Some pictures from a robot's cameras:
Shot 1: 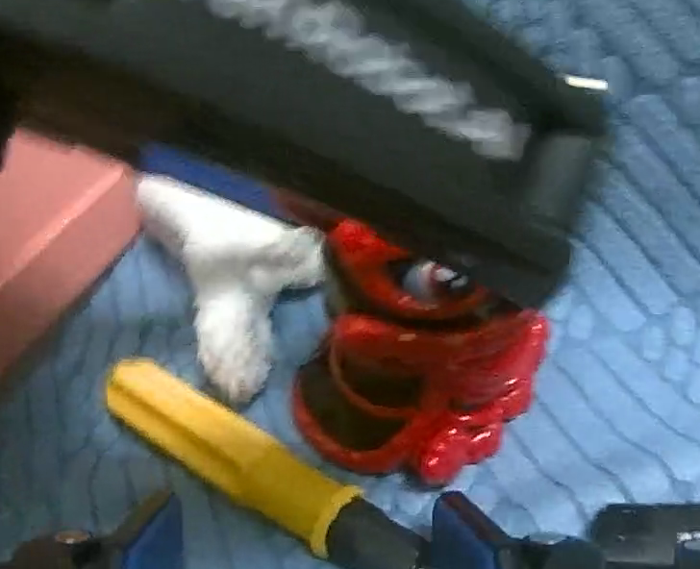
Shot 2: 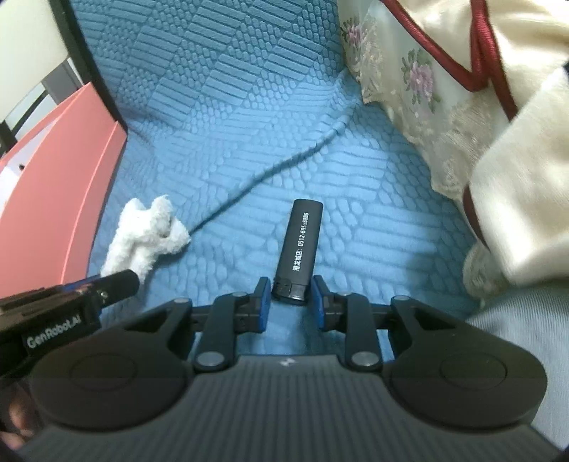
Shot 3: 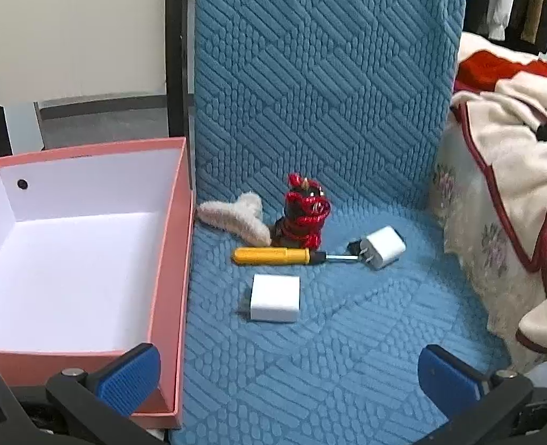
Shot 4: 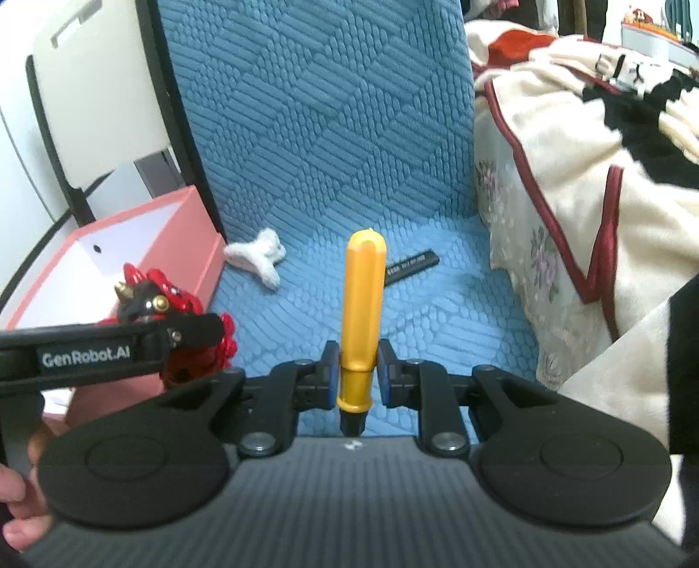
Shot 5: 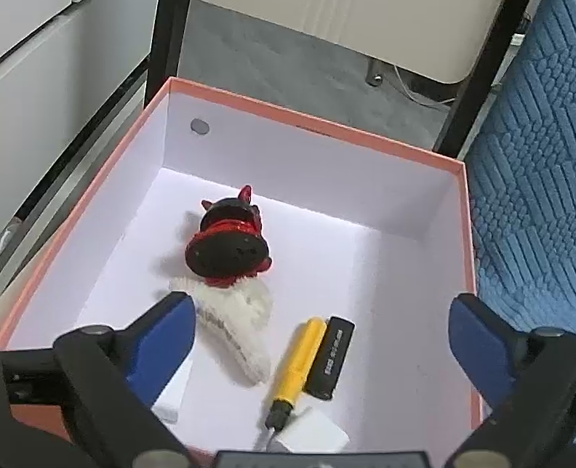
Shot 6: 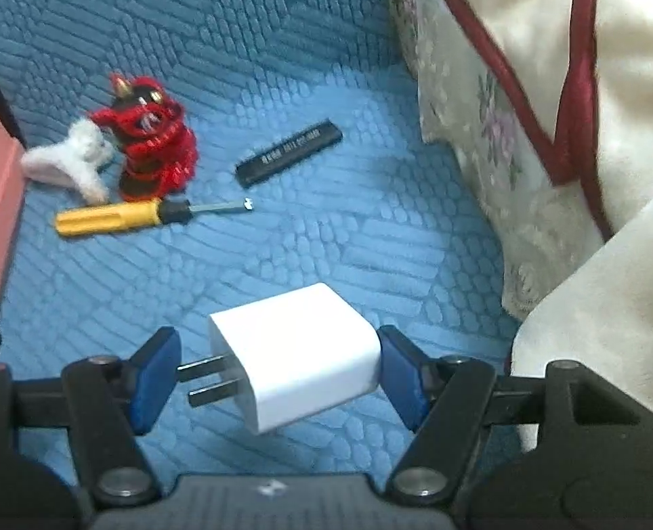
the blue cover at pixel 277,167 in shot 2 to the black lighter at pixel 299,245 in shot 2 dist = 0.098 m
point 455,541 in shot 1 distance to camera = 0.120 m
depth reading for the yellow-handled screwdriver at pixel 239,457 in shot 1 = 0.179 m
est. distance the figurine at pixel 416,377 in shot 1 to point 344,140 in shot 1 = 0.107 m
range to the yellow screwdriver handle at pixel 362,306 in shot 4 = 0.123 m
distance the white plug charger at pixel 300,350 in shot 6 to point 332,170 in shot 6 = 0.251 m
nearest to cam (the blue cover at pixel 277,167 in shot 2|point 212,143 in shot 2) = the blue cover at pixel 277,167 in shot 2
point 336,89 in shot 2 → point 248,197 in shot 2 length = 0.198 m
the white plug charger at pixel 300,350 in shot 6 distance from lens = 0.133 m
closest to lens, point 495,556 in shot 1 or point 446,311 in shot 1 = point 495,556 in shot 1
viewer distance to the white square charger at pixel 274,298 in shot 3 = 0.426 m
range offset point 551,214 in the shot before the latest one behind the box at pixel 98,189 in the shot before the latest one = 0.132 m
